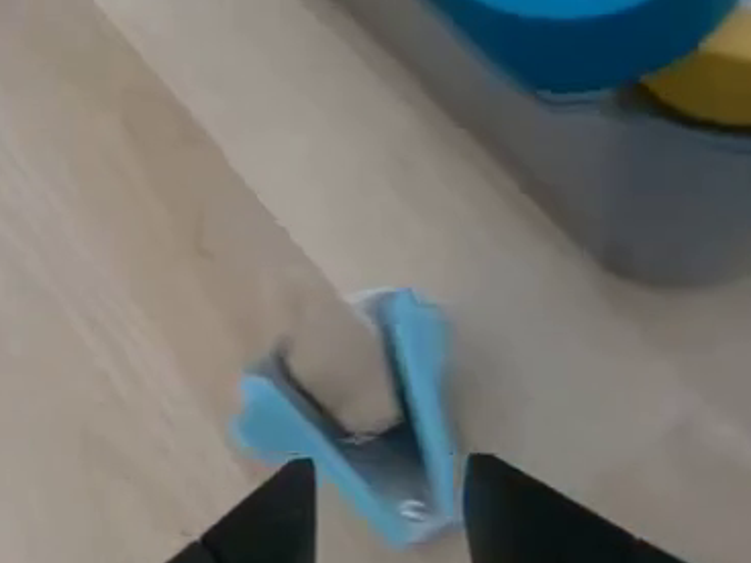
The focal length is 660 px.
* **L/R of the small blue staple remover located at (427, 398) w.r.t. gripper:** Right.
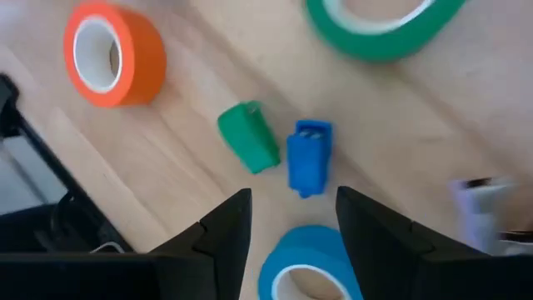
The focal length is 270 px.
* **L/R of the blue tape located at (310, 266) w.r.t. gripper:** Right.
